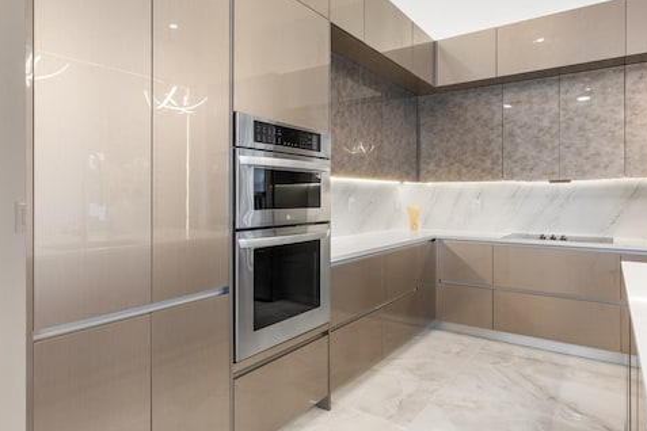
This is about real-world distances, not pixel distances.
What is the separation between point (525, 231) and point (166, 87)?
12.0ft

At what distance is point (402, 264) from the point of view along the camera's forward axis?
11.0 feet

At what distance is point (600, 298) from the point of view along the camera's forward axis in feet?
11.1

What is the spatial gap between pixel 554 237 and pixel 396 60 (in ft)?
6.73

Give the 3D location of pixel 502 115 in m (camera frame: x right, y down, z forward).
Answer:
(1.64, -0.93, 4.07)

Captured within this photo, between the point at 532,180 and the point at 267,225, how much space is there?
9.81 ft

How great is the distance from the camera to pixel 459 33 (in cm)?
423

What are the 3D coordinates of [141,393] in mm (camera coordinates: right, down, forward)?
(-622, 606, 1453)

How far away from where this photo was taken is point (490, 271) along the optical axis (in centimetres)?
375

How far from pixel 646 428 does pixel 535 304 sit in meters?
2.63

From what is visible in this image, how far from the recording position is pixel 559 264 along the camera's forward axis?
3490 millimetres

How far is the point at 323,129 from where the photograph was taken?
93.7 inches

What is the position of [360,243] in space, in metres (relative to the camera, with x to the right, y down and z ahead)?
(0.26, 0.20, 3.25)

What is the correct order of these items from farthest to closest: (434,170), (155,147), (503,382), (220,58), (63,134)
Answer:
(434,170) > (503,382) > (220,58) > (155,147) > (63,134)

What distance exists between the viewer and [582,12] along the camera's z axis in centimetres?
342

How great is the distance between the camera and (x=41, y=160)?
1133 mm

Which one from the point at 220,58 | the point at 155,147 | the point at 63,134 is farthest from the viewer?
the point at 220,58

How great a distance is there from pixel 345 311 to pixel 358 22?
1.83 metres

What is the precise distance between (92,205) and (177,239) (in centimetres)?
35

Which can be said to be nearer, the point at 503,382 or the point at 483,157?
the point at 503,382

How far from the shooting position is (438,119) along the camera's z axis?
14.5ft

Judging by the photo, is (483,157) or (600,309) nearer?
(600,309)

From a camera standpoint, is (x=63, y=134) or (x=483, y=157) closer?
(x=63, y=134)
